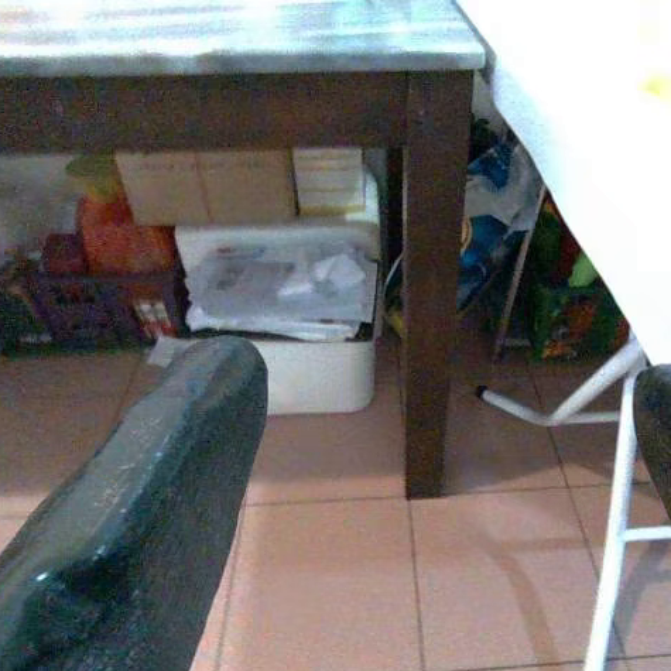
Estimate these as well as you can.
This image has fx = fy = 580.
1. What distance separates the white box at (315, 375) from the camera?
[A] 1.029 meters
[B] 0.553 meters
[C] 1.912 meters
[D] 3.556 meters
[A]
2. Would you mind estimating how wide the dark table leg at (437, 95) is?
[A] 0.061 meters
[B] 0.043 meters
[A]
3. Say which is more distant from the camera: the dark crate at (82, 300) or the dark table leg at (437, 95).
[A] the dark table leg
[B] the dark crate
[B]
